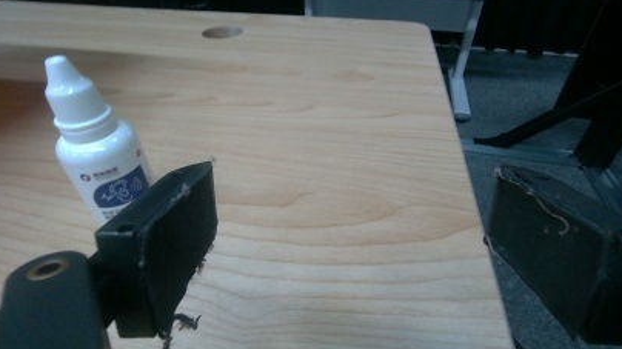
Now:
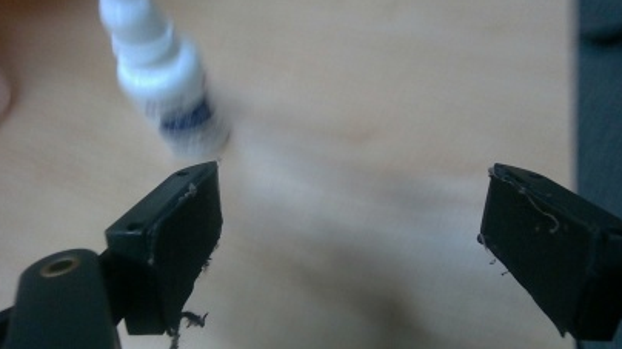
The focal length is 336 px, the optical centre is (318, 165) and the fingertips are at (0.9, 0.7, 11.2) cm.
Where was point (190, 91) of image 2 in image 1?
[124, 164]
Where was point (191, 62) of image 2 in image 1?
[127, 138]
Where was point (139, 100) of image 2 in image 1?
[74, 175]
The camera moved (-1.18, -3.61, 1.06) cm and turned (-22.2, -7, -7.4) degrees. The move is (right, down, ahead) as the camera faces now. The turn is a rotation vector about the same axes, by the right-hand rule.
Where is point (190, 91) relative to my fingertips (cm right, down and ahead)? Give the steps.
In image 1: (124, 164)
Lens distortion: small
With the camera's turn undone = (124, 164) rotated by (22.2, 7, 7.4) degrees = (171, 7)
Shift in y = 7 − 91 = -84 px
Pixels from centre = 7 − 165 = -158 px
Depth = (focal length × move down − pixels from centre × move ahead) ÷ shift = (336 × (-3.61) − (-158) × 1.06) ÷ (-84) = (-1212.96 − (-167.48)) ÷ (-84) = -1045.48 ÷ (-84) = 12.4 cm
Right of the camera = (x − centre x) × depth ÷ focal length = (190 − 318) × 12.4 ÷ 336 = -4.7 cm
Down from the camera = (y − centre y) × depth ÷ focal length = (91 − 165) × 12.4 ÷ 336 = -2.7 cm
Offset = (right, down, depth) − fingertips = (-4.7, -2.7, 12.4) − (0.9, 0.7, 11.2) = (-5.6, -3.4, 1.2) cm
Would closing now pinch that exact spot? no
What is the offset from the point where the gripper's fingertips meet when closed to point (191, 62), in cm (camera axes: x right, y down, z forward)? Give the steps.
In image 1: (127, 138)
Lens distortion: small
With the camera's turn undone = (127, 138) rotated by (22.2, 7, 7.4) degrees = (172, -23)
Shift in y = -23 − 62 = -85 px
Pixels from centre = -23 − 165 = -188 px
Depth = (focal length × move down − pixels from centre × move ahead) ÷ shift = (336 × (-3.61) − (-188) × 1.06) ÷ (-85) = (-1212.96 − (-199.28)) ÷ (-85) = -1013.68 ÷ (-85) = 11.9 cm
Right of the camera = (x − centre x) × depth ÷ focal length = (191 − 318) × 11.9 ÷ 336 = -4.5 cm
Down from the camera = (y − centre y) × depth ÷ focal length = (62 − 165) × 11.9 ÷ 336 = -3.6 cm
Offset = (right, down, depth) − fingertips = (-4.5, -3.6, 11.9) − (0.9, 0.7, 11.2) = (-5.4, -4.3, 0.7) cm
Would closing now pinch that exact spot? no
